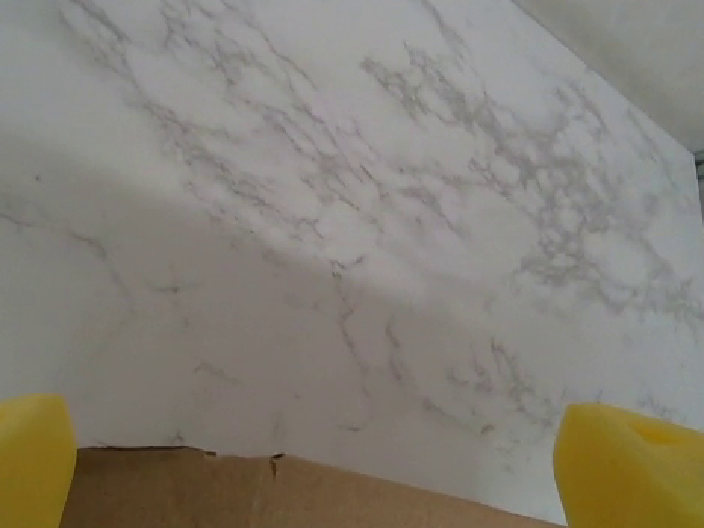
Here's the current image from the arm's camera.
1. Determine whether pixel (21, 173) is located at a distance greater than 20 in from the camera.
no
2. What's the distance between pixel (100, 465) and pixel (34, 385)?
1.7 in
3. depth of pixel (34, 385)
9.1 in
